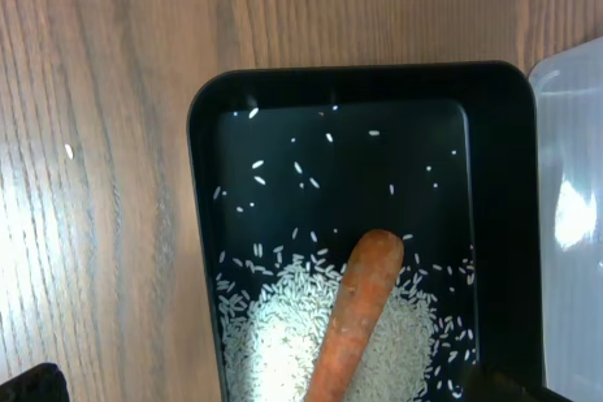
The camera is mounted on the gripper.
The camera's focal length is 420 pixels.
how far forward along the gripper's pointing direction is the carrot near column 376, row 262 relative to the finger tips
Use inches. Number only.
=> 4.8
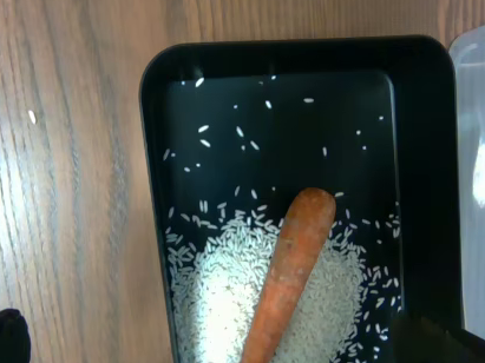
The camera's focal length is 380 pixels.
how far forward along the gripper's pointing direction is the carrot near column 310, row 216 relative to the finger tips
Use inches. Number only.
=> 4.9
